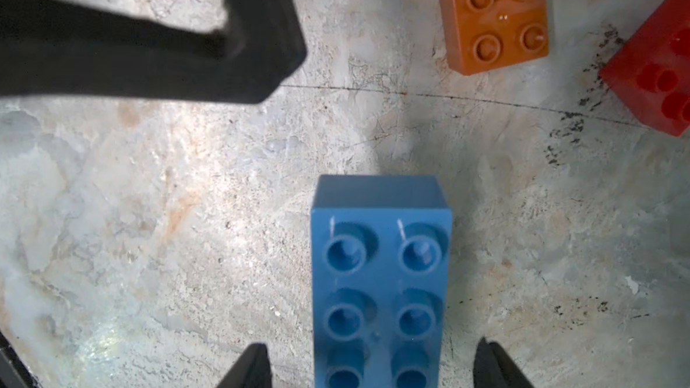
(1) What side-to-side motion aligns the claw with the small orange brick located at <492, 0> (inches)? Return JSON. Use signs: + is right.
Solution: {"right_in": 1.6}
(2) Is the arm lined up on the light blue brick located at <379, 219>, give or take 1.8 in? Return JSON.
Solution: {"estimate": true}
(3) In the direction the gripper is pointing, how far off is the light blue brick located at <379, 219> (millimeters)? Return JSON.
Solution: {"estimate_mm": 18}
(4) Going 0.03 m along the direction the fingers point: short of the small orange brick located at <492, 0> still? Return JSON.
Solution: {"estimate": true}
